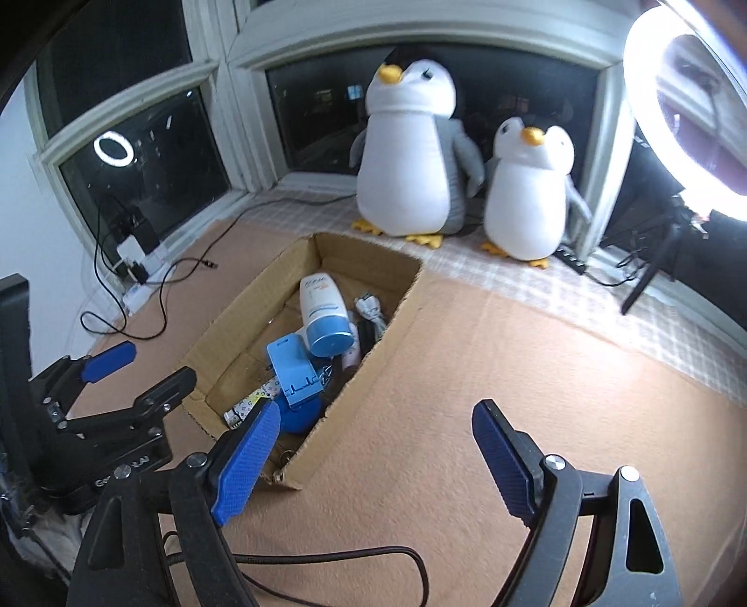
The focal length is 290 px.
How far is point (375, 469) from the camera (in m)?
0.232
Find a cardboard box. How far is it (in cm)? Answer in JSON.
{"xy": [229, 359], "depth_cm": 30.2}
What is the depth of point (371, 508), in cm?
21.0
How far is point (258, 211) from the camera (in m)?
0.557
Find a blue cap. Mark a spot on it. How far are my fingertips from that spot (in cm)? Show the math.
Where the fingertips would meet: pixel (377, 403), depth ≈ 12.9 cm
Blue cap: pixel (330, 338), depth ≈ 26.0 cm
Ahead = object depth − fingertip depth = 26.0 − 12.9 = 13.1 cm
Right of the fingertips ≈ -4.2 cm
Down from the fingertips ≈ -2.4 cm
Straight-line distance = √(ahead² + right² + down²) = √(13.1² + (-4.2)² + (-2.4)²) = 14.0 cm
